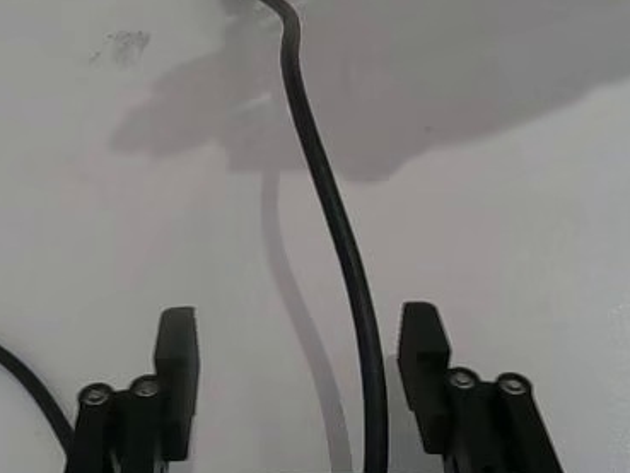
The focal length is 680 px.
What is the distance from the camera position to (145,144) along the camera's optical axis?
0.936 feet

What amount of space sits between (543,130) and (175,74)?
157mm

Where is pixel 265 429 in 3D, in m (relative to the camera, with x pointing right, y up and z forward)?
(-0.016, -0.064, 0.220)

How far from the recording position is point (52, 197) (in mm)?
283

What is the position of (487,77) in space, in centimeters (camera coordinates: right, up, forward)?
(6.5, 6.0, 26.3)

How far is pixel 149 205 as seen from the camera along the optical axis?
27.1cm

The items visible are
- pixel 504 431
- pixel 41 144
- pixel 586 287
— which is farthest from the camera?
pixel 41 144

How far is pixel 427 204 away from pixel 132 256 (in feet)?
0.376

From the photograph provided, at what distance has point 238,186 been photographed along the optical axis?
266 mm

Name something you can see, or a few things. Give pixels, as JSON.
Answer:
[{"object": "data cable", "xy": [332, 222]}]

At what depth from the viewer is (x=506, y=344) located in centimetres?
21.5

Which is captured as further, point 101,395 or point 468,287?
point 468,287

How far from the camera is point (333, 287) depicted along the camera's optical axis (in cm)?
23.8

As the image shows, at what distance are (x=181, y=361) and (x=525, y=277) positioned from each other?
0.119 meters

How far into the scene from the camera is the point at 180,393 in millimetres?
156

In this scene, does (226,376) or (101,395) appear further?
(226,376)

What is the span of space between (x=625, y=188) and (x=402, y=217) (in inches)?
2.93

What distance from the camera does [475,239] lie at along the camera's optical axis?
0.233 meters
